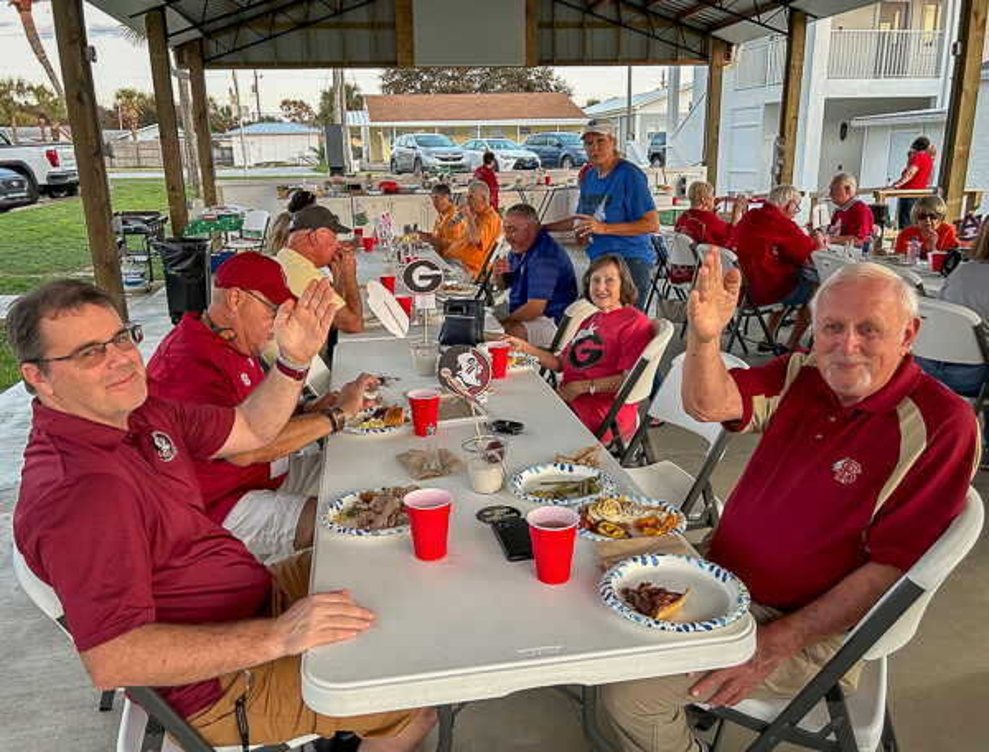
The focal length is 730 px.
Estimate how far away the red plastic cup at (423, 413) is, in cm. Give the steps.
Endpoints: (422, 388), (422, 437)
Physical size: about 14.8 cm
Size in pixels = 437 - 388 = 49 px
Distance from the camera = focal length * physical size / size in pixels = 730 * 14.8 / 49 = 220.5 cm
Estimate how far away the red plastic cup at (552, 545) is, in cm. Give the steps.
Endpoints: (549, 506), (563, 583)
Physical size: about 15.0 cm
Size in pixels = sqrt((563 - 549)^2 + (583 - 506)^2) = 78 px
Distance from the camera = focal length * physical size / size in pixels = 730 * 15.0 / 78 = 140.4 cm
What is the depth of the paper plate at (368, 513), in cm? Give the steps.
Endpoints: (321, 518), (405, 510)
Physical size: about 19.2 cm
Size in pixels = sqrt((405 - 321)^2 + (518 - 510)^2) = 84 px
Distance from the camera = focal length * physical size / size in pixels = 730 * 19.2 / 84 = 166.9 cm
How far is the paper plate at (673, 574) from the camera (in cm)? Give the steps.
Endpoints: (599, 584), (751, 603)
Physical size: about 28.8 cm
Size in pixels = sqrt((751 - 599)^2 + (603 - 584)^2) = 153 px
Distance from the camera = focal length * physical size / size in pixels = 730 * 28.8 / 153 = 137.4 cm
